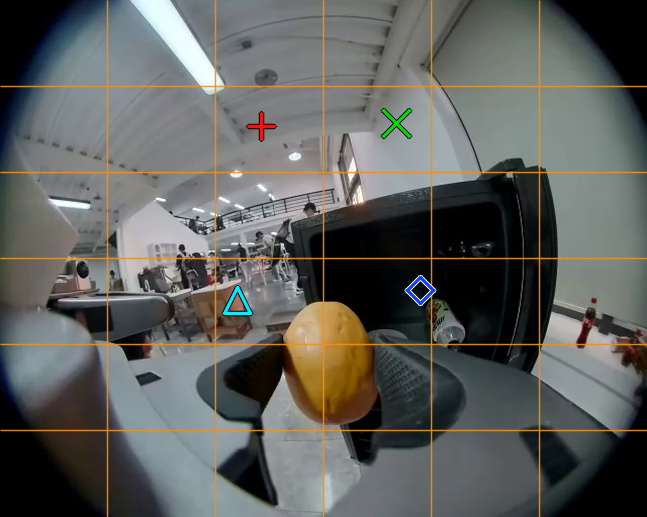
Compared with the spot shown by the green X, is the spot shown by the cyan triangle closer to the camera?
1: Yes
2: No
2
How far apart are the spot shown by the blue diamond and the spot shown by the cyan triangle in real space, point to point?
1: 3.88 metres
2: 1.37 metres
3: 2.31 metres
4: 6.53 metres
3
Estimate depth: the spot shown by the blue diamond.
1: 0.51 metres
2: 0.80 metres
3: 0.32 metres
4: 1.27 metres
1
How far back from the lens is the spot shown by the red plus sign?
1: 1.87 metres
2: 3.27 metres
1
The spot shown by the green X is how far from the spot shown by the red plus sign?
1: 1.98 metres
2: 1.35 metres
1
